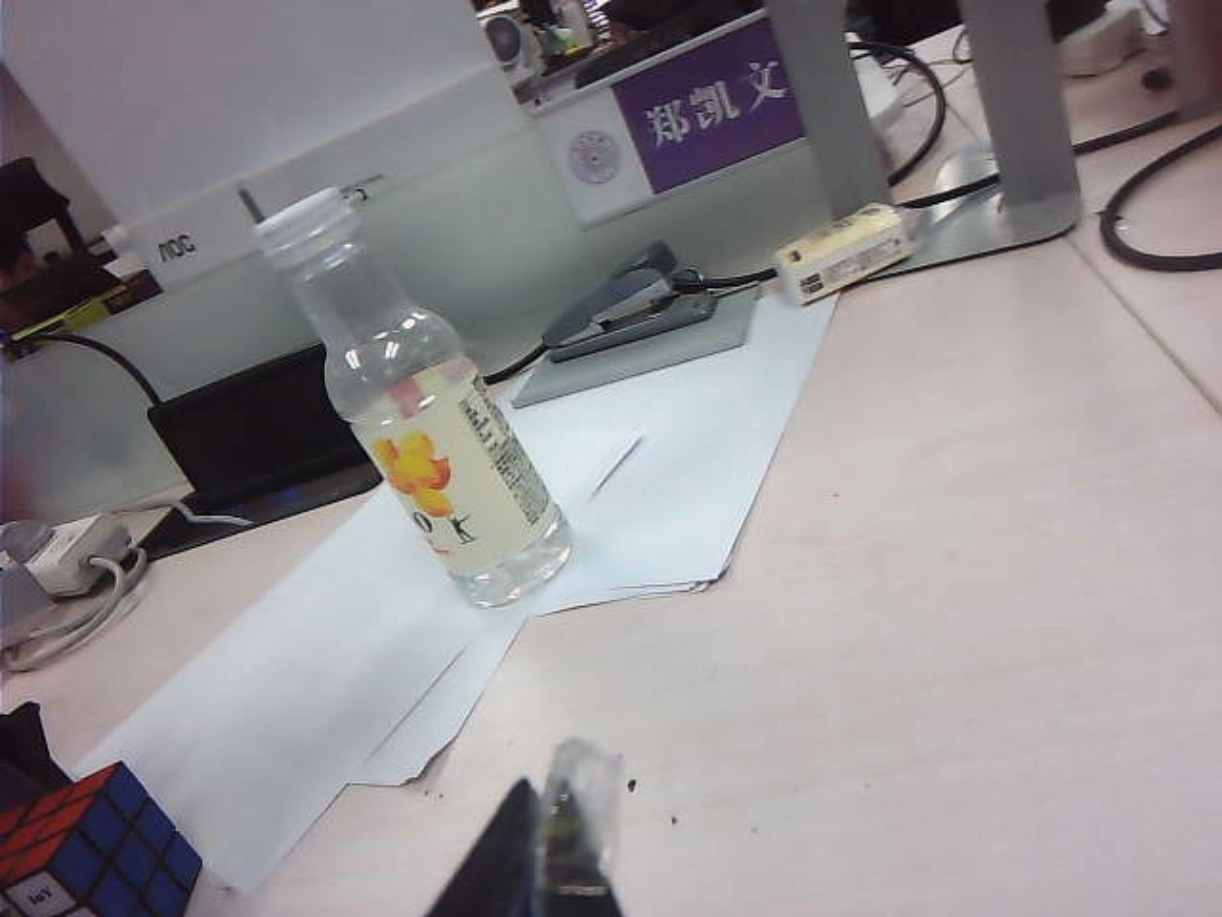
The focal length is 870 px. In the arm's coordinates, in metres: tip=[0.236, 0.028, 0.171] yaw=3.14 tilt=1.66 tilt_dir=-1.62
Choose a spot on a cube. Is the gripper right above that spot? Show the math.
Cube: pixel (75, 849)
Where the gripper would land: below the picture
Offset right in the picture ≈ -0.243 m
Offset up in the picture ≈ 0.142 m
Picture right, in the arm's axes = (cos(yaw), sin(yaw)) = (cos(3.14), sin(3.14)) = (-1.000, 0.002)
Picture up, in the arm's axes = (-sin(yaw), cos(yaw)) = (-0.002, -1.000)
Move = offset right × picture right + offset up × picture up = -0.243 × (-1.000, 0.002) + 0.142 × (-0.002, -1.000) = (0.243, -0.142) m
New position = tip + move = (0.236, 0.028) + (0.243, -0.142) = (0.479, -0.114) m
Length of the move = √(0.243² + (-0.142)²) = 0.281 m
Lined up (within 0.02 m)? 0.281 ≥ 0.02, so no
